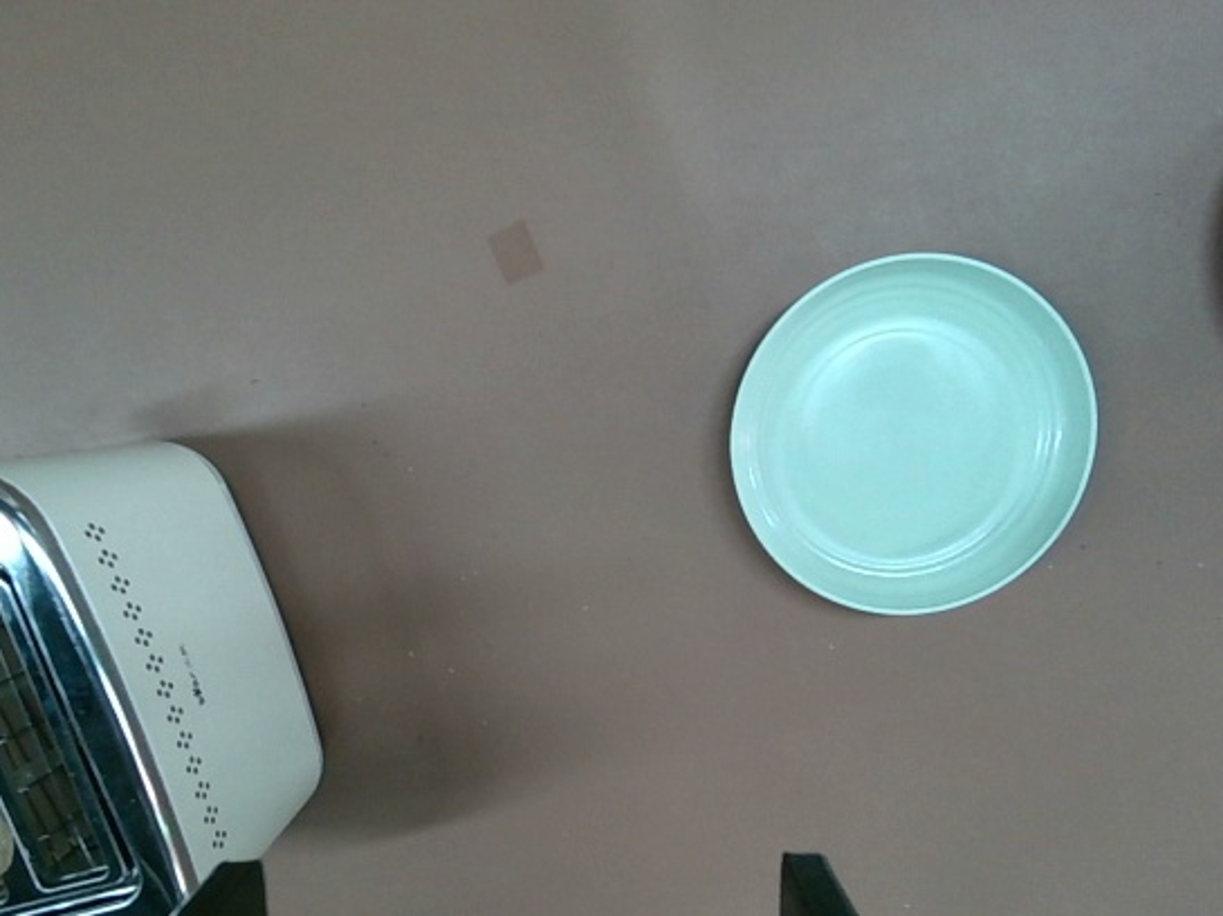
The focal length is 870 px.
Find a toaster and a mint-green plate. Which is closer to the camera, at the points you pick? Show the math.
Toaster: pixel (75, 600), depth: about 37.0 cm
Mint-green plate: pixel (914, 425), depth: about 49.5 cm
Comparison: 37.0 < 49.5
Closer: toaster
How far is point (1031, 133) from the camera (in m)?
0.469
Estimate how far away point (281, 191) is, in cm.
50.5
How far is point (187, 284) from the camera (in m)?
0.520
